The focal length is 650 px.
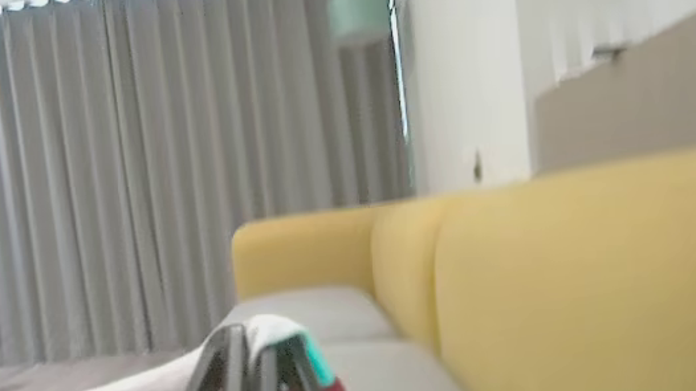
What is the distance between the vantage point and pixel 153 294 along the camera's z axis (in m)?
3.528

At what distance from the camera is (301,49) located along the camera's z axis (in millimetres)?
3676

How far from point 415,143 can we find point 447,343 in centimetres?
210.5

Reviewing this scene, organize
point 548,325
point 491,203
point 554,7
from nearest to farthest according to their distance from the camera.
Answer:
point 548,325
point 491,203
point 554,7

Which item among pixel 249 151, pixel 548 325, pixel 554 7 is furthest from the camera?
pixel 249 151

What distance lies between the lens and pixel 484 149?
2.198m

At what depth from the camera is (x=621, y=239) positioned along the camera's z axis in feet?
2.071

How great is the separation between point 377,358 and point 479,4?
1228mm

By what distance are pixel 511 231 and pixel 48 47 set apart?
131.76 inches

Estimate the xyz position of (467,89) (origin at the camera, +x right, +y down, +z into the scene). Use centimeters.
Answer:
(38.7, -34.4, 234.3)

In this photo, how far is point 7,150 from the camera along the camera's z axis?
138.87 inches

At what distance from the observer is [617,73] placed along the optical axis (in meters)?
1.336

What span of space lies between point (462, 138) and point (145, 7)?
207.6 cm

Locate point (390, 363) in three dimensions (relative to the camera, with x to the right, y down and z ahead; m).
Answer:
(0.083, 0.326, 1.261)

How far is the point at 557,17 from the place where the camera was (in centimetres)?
178.4

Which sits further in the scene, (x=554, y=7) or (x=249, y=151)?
(x=249, y=151)

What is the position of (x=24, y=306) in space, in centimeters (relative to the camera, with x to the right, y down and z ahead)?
(-183.9, 61.9, 346.8)

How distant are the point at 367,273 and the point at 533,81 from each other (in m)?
1.177

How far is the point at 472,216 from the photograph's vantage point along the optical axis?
1241 millimetres

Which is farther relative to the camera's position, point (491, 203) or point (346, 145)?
point (346, 145)

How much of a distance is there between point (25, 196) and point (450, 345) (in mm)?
2963

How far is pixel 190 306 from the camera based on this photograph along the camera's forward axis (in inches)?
139.29
